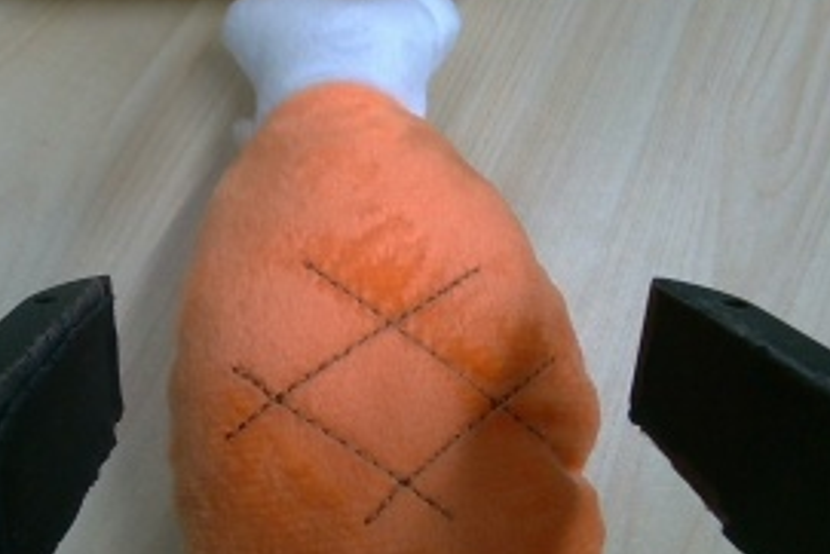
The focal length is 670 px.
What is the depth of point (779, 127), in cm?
19.0
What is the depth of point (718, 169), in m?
0.183
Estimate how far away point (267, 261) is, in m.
0.113
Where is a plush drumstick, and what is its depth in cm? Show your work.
Position in the image: (384, 402)
Opposite edges: (182, 313), (565, 313)
Span in pixels = 565 - 182 = 383 px
Real span: about 6.7 cm
Depth = focal length * real span / span in pixels = 670 * 6.7 / 383 = 11.7 cm
